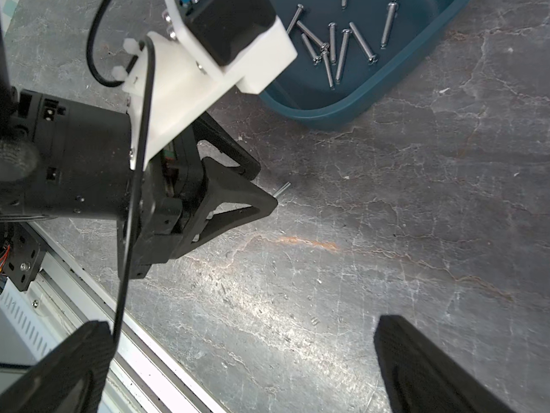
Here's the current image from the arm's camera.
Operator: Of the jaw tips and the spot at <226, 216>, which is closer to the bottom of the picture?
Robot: The jaw tips
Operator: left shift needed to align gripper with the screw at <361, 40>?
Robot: No
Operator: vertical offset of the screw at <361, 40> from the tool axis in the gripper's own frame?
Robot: Up: 7.7 centimetres
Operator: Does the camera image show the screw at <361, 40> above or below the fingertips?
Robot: Above
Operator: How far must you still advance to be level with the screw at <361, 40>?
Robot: 21.4 centimetres
